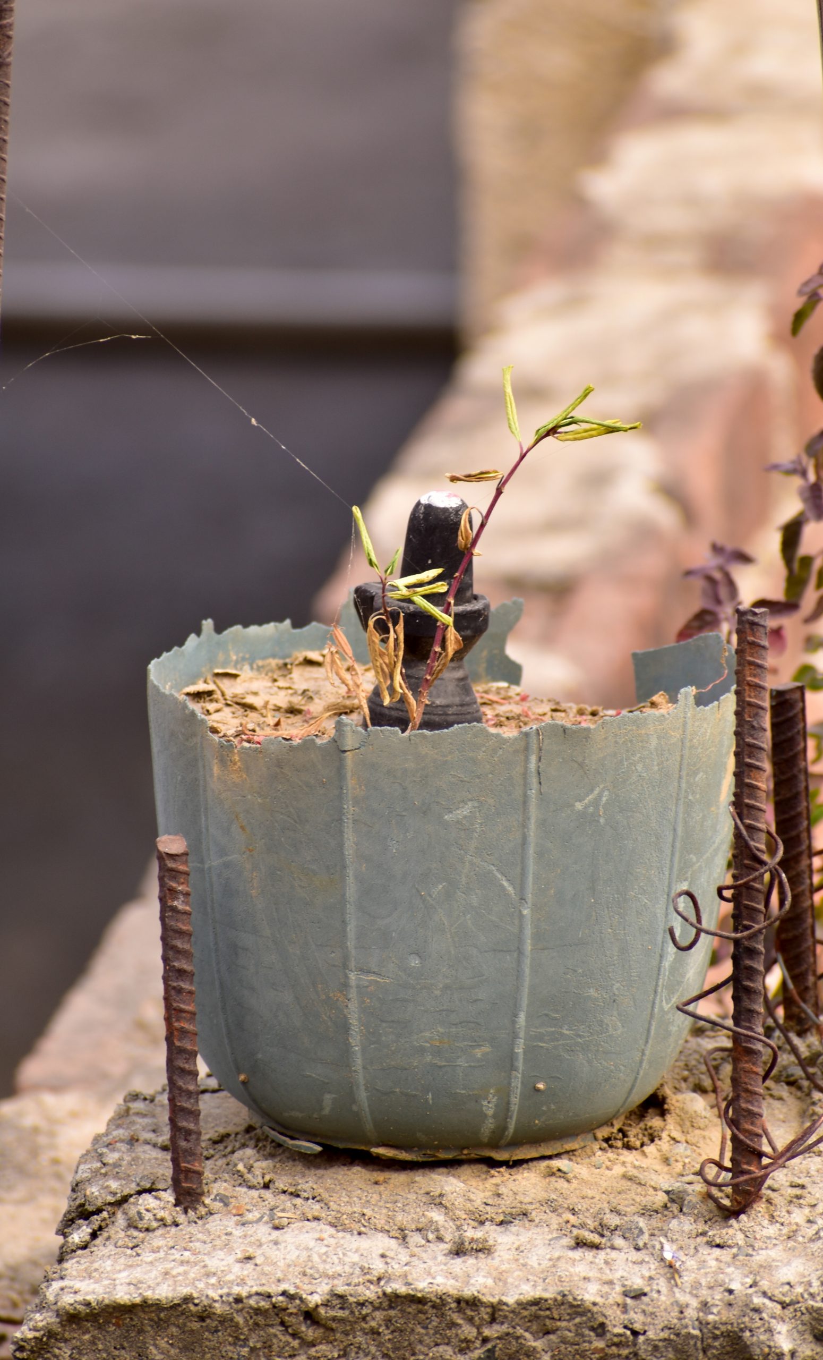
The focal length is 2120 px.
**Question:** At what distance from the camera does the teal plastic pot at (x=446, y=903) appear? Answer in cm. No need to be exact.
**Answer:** I'd estimate 70 cm.

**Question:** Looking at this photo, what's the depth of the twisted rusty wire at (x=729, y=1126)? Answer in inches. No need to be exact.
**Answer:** 28 in, roughly.

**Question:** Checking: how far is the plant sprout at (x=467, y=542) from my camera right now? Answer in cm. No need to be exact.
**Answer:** I'd say 73 cm.

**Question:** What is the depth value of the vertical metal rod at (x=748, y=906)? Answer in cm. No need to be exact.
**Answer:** The vertical metal rod at (x=748, y=906) sits about 72 cm away.

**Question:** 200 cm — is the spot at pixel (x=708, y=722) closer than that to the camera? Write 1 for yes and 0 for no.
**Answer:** 1

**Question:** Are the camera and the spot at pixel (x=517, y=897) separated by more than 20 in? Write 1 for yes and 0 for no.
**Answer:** 1

